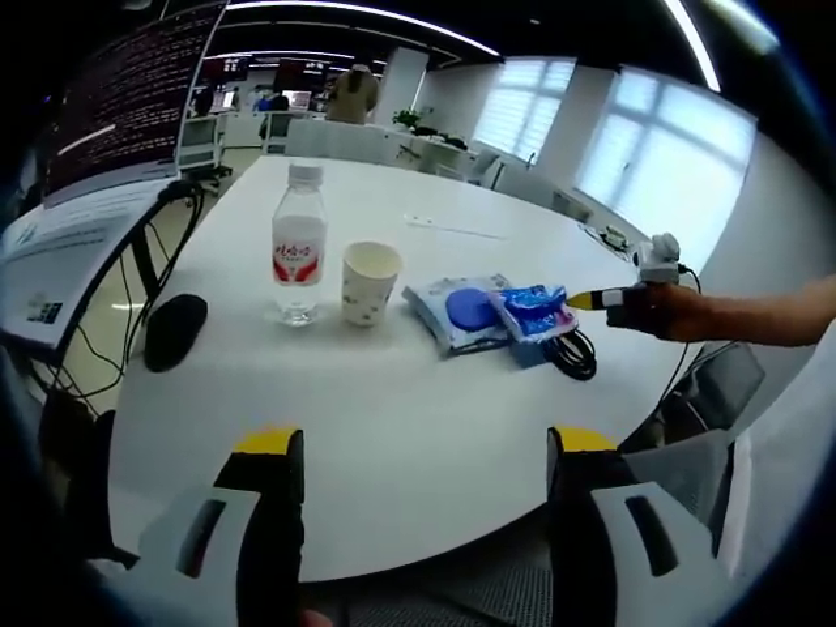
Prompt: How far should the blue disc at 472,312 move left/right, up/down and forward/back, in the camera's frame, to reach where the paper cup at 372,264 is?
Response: 12.1 cm to the left, 5.2 cm up, 9.1 cm back

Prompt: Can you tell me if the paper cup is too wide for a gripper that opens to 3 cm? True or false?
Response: true

